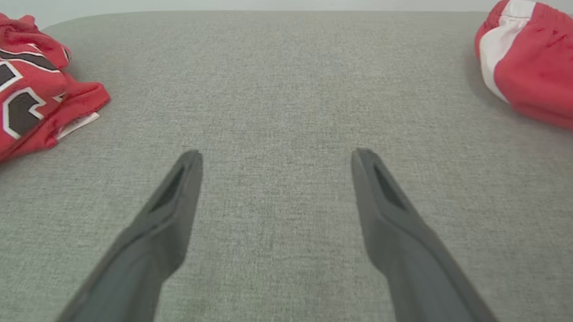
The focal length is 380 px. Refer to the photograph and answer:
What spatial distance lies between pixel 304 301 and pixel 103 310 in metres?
0.12

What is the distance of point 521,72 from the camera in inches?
9.63

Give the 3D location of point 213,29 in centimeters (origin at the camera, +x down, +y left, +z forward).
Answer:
(-13.7, 7.6, 38.0)

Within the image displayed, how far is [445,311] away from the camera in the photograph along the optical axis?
66 millimetres

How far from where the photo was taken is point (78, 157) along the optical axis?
232 millimetres

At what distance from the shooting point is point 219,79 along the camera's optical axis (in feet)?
0.96

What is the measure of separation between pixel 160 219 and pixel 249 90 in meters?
0.21

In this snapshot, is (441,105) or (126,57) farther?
(126,57)

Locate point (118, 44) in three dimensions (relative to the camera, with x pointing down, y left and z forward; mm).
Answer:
(-116, 167, 361)

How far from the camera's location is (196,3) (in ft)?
2.03

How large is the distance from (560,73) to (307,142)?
0.554 feet

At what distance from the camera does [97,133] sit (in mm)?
248

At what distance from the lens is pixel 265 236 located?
0.624ft

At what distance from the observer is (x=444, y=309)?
2.61 inches

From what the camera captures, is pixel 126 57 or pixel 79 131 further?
pixel 126 57

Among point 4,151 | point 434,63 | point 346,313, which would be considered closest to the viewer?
point 346,313

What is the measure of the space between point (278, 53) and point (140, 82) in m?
0.12

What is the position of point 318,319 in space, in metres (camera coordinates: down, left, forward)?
(0.069, -0.014, 0.164)

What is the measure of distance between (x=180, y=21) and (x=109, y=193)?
0.850 ft

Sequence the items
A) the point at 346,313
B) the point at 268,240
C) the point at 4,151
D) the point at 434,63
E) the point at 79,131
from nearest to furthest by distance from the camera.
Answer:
the point at 346,313, the point at 268,240, the point at 4,151, the point at 79,131, the point at 434,63

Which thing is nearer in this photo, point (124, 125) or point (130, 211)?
point (130, 211)

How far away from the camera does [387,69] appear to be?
0.30 m

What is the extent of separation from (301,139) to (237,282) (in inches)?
3.94
